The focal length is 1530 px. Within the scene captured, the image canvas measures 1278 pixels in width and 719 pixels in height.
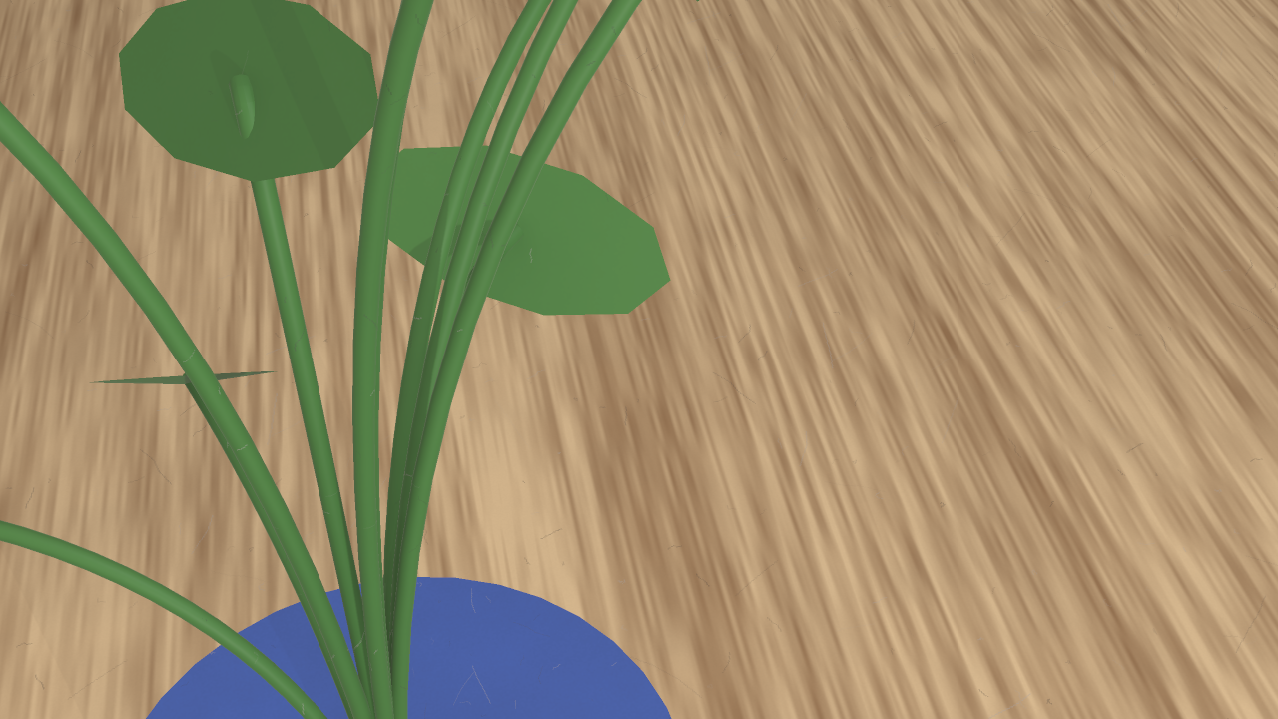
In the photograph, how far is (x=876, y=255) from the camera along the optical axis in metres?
0.724

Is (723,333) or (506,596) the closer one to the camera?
(506,596)

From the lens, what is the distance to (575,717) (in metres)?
0.383

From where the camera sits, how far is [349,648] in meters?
0.399

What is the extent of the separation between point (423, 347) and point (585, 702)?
127 mm

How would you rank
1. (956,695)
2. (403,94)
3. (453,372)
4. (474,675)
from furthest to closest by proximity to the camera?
(956,695)
(474,675)
(453,372)
(403,94)

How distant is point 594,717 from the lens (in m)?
0.383

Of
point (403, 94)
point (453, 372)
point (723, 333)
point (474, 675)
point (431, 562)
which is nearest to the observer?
point (403, 94)

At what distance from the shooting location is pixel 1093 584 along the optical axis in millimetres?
576

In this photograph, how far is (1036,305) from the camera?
27.41 inches

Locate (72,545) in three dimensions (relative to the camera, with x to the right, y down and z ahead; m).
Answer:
(-0.117, 0.038, 0.315)

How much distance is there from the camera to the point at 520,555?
588mm

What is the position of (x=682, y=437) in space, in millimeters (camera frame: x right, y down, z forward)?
(18, 33, 634)

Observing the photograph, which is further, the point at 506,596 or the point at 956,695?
the point at 956,695

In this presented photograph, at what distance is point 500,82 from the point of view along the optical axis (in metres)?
0.296

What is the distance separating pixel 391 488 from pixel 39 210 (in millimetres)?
515

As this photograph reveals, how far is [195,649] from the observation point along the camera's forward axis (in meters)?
0.556

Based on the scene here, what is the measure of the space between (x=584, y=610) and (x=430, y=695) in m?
0.183

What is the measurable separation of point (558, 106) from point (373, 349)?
0.051 meters

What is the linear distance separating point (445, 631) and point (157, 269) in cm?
37.9

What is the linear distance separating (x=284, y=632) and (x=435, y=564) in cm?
18.3

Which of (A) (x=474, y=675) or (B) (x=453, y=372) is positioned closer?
(B) (x=453, y=372)

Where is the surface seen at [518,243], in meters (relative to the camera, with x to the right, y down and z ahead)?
(-0.025, -0.024, 0.318)
